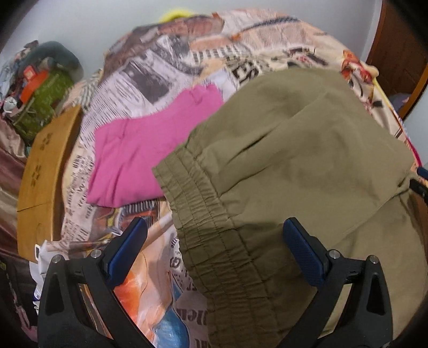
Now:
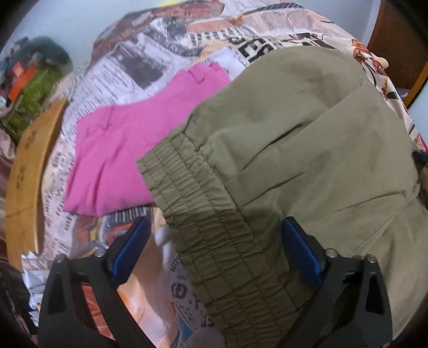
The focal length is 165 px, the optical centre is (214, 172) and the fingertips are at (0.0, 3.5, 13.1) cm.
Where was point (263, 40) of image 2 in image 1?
[252, 62]
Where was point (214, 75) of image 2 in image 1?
[210, 97]
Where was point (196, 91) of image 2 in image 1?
[195, 110]
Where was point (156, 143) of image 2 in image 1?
[165, 153]
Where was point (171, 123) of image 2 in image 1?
[176, 136]
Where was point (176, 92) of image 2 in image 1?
[179, 110]
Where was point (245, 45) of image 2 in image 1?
[237, 67]
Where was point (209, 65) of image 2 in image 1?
[207, 86]
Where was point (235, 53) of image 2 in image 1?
[229, 75]
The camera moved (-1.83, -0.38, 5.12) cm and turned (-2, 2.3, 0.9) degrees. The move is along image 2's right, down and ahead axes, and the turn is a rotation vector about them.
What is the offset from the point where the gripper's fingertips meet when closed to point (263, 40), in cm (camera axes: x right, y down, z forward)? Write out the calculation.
Same point in image 1: (252, 62)
Lens distortion: too large to triangulate
Depth by eye ≈ 17.2 cm
Right of the camera ≈ 7.0 cm
Down from the camera ≈ -19.1 cm
Offset = (right, down, depth) − fingertips = (7.0, -19.1, 17.2) − (0.0, 3.5, 13.1) = (7.0, -22.6, 4.1) cm
Between the fingers? no
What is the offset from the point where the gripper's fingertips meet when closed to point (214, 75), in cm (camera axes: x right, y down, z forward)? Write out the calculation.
Same point in image 1: (210, 97)
Lens distortion: too large to triangulate
Depth by eye ≈ 18.1 cm
Right of the camera ≈ 0.0 cm
Down from the camera ≈ -12.2 cm
Offset = (right, down, depth) − fingertips = (0.0, -12.2, 18.1) − (0.0, 3.5, 13.1) = (0.0, -15.7, 5.0) cm
Between the fingers? no
